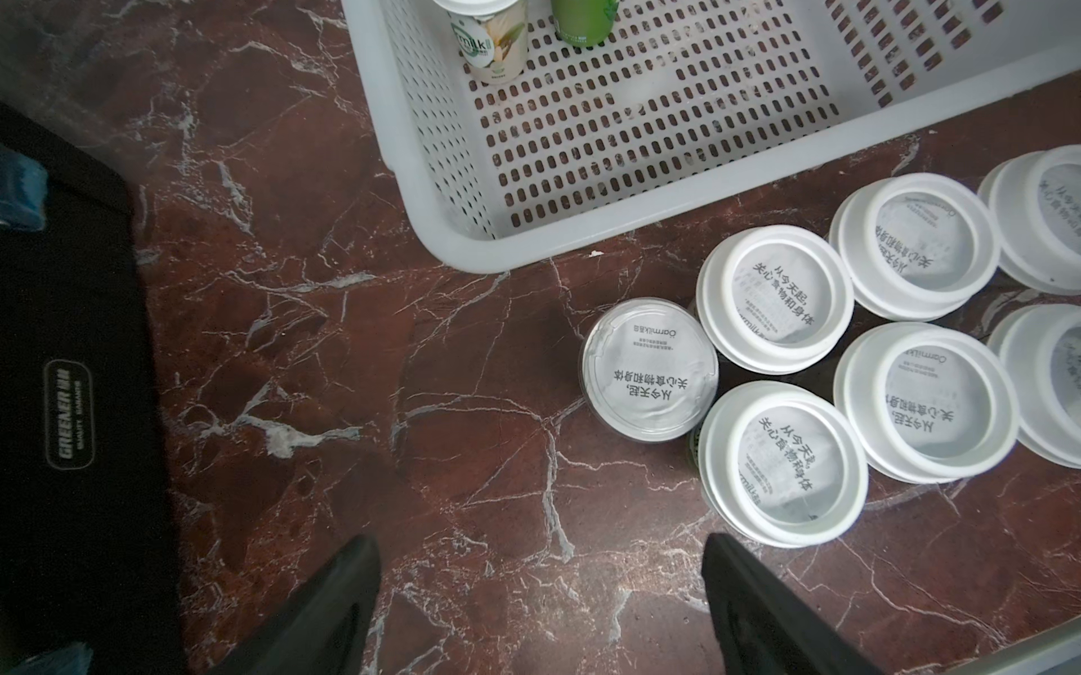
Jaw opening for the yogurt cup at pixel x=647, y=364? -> 71 mm
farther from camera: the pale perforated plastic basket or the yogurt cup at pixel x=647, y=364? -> the pale perforated plastic basket
